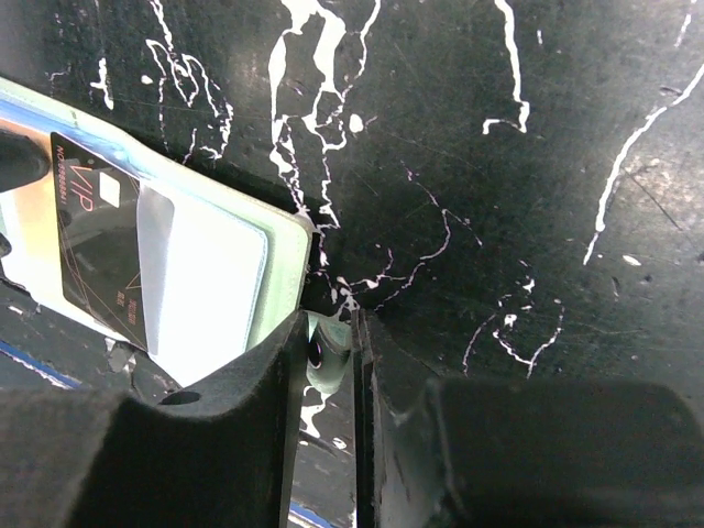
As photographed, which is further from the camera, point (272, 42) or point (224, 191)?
point (224, 191)

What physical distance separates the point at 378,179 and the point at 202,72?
6.2 cm

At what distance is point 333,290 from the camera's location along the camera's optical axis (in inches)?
5.94

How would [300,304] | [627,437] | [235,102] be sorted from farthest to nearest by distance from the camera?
[300,304] > [235,102] > [627,437]

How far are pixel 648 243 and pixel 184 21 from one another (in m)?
0.137

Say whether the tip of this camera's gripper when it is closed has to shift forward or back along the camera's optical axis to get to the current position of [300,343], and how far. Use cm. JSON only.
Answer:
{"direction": "back", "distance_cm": 2.5}

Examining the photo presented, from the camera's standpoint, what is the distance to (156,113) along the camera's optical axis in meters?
0.142

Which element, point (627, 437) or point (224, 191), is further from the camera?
point (224, 191)

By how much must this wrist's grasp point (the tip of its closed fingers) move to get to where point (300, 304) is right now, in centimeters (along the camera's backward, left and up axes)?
(-1.1, 1.1, 0.3)

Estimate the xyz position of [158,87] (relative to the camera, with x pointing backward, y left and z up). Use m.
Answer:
(-0.136, 0.061, 0.057)

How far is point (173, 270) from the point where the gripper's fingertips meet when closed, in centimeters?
6.0

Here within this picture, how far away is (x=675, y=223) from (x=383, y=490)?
0.298ft

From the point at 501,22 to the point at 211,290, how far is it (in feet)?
0.395

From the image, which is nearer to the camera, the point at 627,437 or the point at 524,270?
the point at 627,437

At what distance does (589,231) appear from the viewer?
109mm

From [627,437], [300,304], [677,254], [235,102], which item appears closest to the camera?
[627,437]

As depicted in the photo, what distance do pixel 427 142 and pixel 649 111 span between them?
49 millimetres

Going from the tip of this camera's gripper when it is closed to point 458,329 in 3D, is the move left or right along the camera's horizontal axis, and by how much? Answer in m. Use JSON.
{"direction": "right", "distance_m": 0.042}

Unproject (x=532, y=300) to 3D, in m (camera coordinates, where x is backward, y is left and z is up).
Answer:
(-0.124, -0.052, -0.009)

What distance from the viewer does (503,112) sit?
0.337 ft

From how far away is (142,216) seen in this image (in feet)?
0.494

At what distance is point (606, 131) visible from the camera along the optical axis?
0.316 feet

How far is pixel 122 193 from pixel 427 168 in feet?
0.343

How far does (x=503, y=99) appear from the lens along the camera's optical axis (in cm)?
10.1

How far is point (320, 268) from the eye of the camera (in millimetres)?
148

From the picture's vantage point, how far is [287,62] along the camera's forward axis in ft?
0.382

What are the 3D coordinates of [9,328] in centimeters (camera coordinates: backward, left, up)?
(-27.8, 22.4, -3.9)
